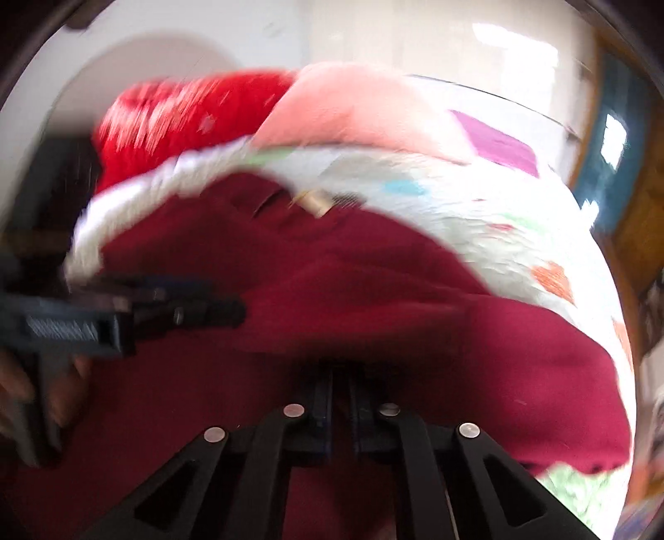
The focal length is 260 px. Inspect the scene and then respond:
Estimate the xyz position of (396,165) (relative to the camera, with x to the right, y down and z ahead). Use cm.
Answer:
(9.9, -20.2, 35.5)

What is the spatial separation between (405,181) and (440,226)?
0.11m

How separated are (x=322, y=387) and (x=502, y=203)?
0.36m

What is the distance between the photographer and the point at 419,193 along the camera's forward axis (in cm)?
29.0

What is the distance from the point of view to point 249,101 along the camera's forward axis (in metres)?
0.46

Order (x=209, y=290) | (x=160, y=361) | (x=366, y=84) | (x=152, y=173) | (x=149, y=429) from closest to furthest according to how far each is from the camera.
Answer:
(x=149, y=429), (x=160, y=361), (x=209, y=290), (x=366, y=84), (x=152, y=173)

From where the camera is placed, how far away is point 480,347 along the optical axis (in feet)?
0.37

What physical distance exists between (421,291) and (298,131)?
0.39 m

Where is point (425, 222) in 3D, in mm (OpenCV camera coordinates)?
(95, -75, 245)

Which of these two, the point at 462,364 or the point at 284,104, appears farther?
the point at 284,104

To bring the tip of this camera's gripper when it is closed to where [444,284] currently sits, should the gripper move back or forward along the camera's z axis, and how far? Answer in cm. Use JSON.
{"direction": "forward", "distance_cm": 4.3}

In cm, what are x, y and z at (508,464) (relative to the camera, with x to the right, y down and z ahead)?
(4.8, 4.7, 4.7)

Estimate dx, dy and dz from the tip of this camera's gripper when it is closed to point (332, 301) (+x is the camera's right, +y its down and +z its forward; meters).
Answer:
(-0.001, -0.033, 0.004)

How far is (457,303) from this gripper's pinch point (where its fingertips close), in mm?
75

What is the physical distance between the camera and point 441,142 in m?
0.36

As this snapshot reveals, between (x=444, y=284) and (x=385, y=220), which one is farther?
(x=385, y=220)

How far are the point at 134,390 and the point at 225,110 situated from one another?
0.59 m

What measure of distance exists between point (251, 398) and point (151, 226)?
0.679 feet

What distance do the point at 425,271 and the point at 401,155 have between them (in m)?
0.31

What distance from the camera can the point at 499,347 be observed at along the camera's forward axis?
0.365ft

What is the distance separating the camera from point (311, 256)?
0.19 m

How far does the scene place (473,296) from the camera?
0.447 ft

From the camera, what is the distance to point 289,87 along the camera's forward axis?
504 millimetres

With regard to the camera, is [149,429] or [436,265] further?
[436,265]

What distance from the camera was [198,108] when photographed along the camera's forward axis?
15.50 inches

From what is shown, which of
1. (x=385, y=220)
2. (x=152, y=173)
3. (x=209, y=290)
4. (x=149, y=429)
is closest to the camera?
(x=149, y=429)

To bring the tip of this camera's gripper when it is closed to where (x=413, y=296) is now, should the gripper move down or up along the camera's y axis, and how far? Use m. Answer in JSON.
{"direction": "up", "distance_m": 0.036}
